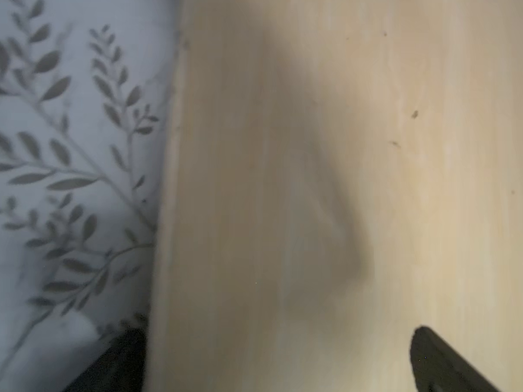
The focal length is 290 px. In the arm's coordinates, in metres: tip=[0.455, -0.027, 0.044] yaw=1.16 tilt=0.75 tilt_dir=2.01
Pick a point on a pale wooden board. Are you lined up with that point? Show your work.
Pale wooden board: pixel (355, 220)
Going straight down, the gripper lands at: (270, 337)
Offset right in the picture ≈ 0.040 m
Offset up in the picture ≈ 0.035 m
Picture right, in the arm's axes = (cos(yaw), sin(yaw)) = (cos(1.16), sin(1.16)) = (0.399, 0.917)
Picture up, in the arm's axes = (-sin(yaw), cos(yaw)) = (-0.917, 0.399)
Move = offset right × picture right + offset up × picture up = 0.040 × (0.399, 0.917) + 0.035 × (-0.917, 0.399) = (-0.016, 0.051) m
Goal = tip + move = (0.455, -0.027) + (-0.016, 0.051) = (0.439, 0.024) m
Length of the move = √((-0.016)² + 0.051²) = 0.053 m
Lined up (within 0.02 m)? 0.053 ≥ 0.02, so no
